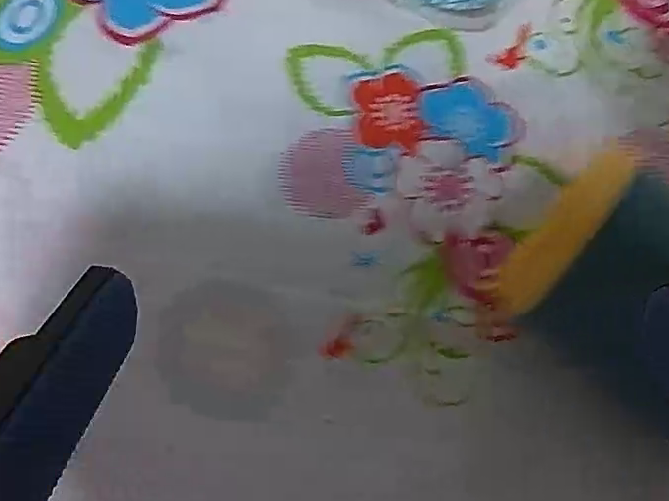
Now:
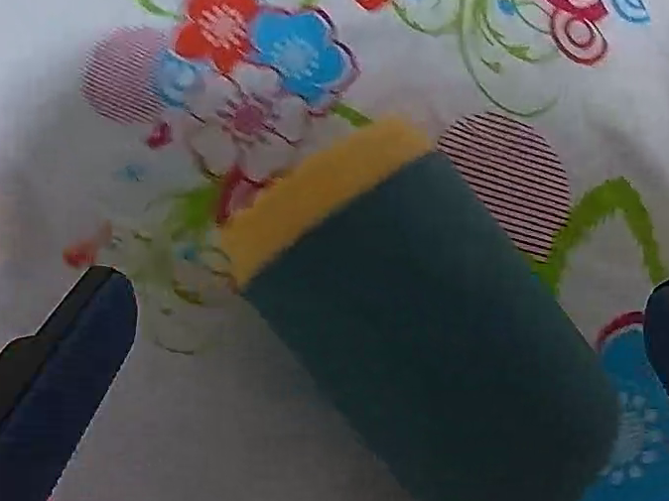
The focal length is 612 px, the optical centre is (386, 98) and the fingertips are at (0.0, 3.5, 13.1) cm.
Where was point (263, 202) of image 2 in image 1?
[528, 249]
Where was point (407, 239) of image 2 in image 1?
[649, 242]
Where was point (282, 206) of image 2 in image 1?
[547, 247]
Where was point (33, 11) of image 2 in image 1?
[207, 137]
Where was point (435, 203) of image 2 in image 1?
[660, 208]
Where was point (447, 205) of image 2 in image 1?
[668, 207]
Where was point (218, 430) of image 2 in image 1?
[504, 460]
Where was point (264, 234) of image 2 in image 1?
[536, 276]
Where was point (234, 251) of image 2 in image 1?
[505, 299]
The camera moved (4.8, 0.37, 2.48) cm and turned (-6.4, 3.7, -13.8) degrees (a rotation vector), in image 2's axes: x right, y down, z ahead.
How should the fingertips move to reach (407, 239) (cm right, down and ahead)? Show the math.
Same point in image 1: (649, 242)
Lens distortion: too large to triangulate
Depth by eye ≈ 12.8 cm
Right of the camera = (x - centre x) · depth / focal length = (407 - 386) · 12.8 / 612 = 0.4 cm
Down from the camera = (y - centre y) · depth / focal length = (239 - 98) · 12.8 / 612 = 2.9 cm
From the fingertips = (right, down, depth) - fingertips = (0.4, 2.9, 12.8) - (0.0, 3.5, 13.1) = (0.4, -0.6, -0.3) cm
Between the fingers? yes
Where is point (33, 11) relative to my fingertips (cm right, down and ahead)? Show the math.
Same point in image 1: (207, 137)
Lens distortion: too large to triangulate
Depth by eye ≈ 19.3 cm
Right of the camera ≈ -12.8 cm
Down from the camera ≈ -3.1 cm
From the fingertips = (right, down, depth) - fingertips = (-12.8, -3.1, 19.3) - (0.0, 3.5, 13.1) = (-12.8, -6.6, 6.2) cm
Between the fingers? no
